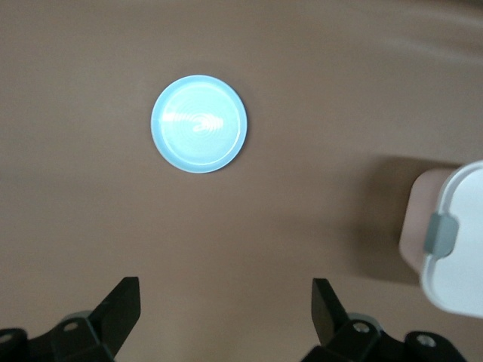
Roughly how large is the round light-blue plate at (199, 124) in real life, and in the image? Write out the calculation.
True size ≈ 18.7 cm
Opposite edges: (199, 75), (199, 173)
Size in pixels = 173 - 75 = 98 px
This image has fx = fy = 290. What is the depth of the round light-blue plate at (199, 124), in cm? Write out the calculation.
Distance = focal length * true size / size in pixels = 290 * 18.7 / 98 = 55.3 cm
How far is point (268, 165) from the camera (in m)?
0.585
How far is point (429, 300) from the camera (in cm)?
60.9
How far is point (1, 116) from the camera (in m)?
0.597
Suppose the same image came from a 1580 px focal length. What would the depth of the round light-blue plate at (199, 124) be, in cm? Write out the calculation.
Distance = focal length * true size / size in pixels = 1580 * 18.7 / 98 = 301.5 cm
